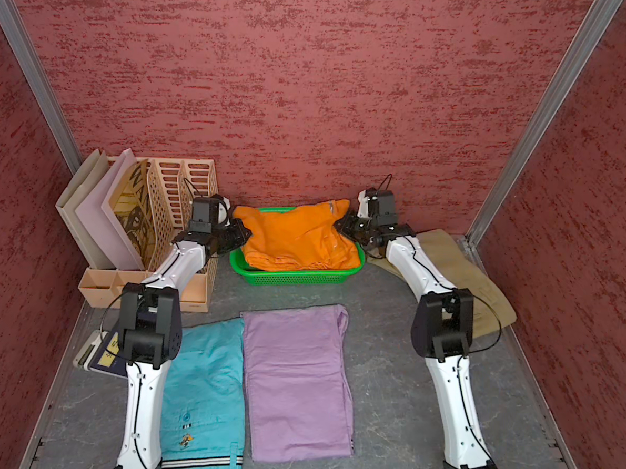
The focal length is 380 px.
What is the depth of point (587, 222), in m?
0.82
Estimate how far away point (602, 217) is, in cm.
78.4
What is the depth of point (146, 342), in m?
0.63
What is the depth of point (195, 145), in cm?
101.5
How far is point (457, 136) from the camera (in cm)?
99.5
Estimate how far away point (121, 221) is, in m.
0.94
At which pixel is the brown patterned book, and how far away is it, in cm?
(130, 205), 99.8 cm
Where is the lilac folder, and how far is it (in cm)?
(117, 251), 97.5 cm
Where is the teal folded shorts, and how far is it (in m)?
(203, 427), 0.823 m
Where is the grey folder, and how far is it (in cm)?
(67, 206), 86.8 cm
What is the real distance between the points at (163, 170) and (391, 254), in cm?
66.8
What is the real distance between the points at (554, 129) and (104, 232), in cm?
112.8
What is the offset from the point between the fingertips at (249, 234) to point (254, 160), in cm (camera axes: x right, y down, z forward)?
1.7, -20.5, -0.7
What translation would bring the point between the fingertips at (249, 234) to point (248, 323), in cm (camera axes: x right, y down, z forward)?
0.2, 24.1, -5.2
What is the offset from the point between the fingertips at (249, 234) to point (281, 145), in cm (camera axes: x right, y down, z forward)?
9.0, -23.0, -4.9
